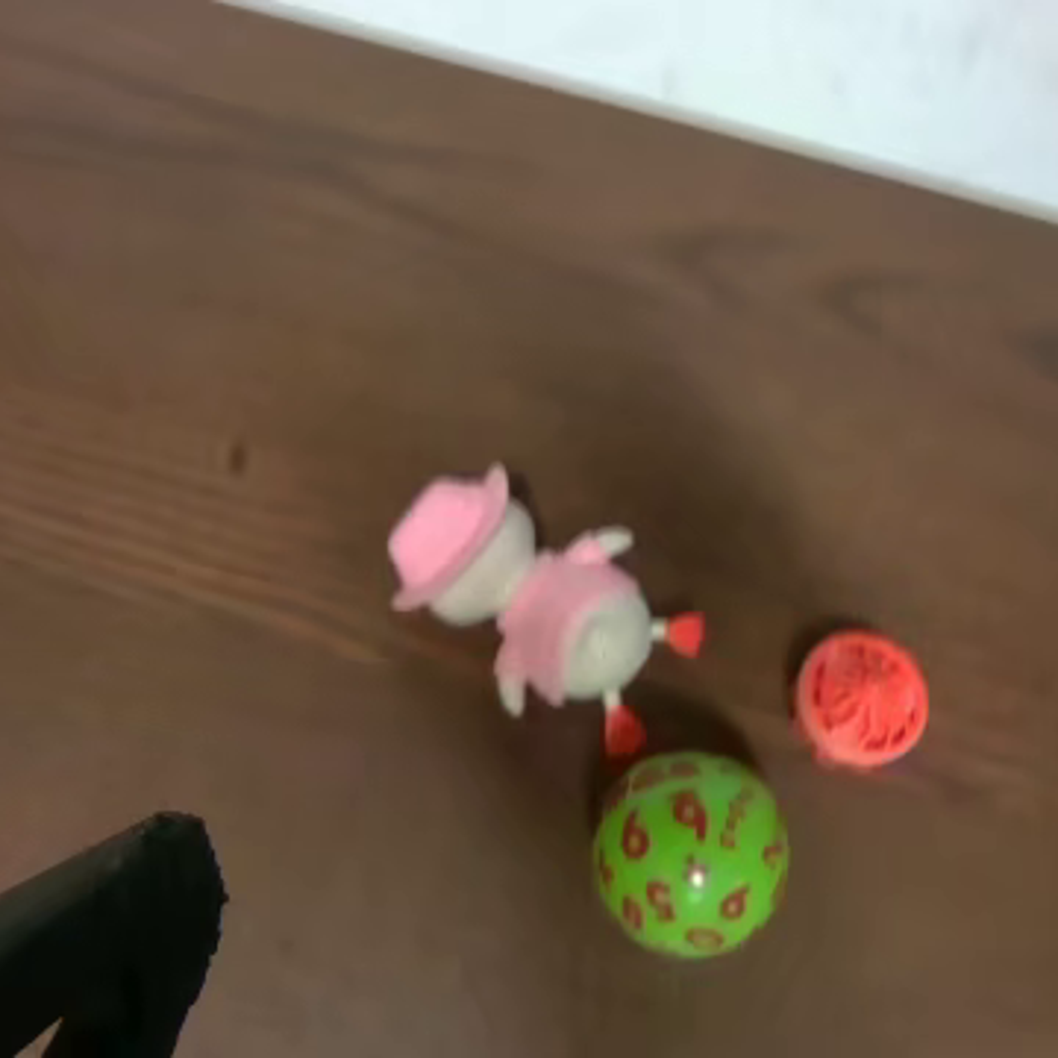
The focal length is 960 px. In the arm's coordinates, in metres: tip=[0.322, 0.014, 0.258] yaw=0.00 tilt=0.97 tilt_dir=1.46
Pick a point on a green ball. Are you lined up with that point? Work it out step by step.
Green ball: pixel (692, 856)
Going straight down, the gripper lands at: (521, 998)
Offset right in the image ≈ 0.047 m
Offset up in the image ≈ 0.038 m
Image right, in the arm's axes = (cos(yaw), sin(yaw)) = (cos(0.00), sin(0.00)) = (1.000, 0.000)
Image up, in the arm's axes = (-sin(yaw), cos(yaw)) = (0.000, 1.000)
Move = offset right × image right + offset up × image up = 0.047 × (1.000, 0.000) + 0.038 × (0.000, 1.000) = (0.047, 0.038) m
Goal = tip + move = (0.322, 0.014) + (0.047, 0.038) = (0.369, 0.052) m
Distance to move = √(0.047² + 0.038²) = 0.060 m
Lined up (within 0.02 m)? 0.060 ≥ 0.02, so no
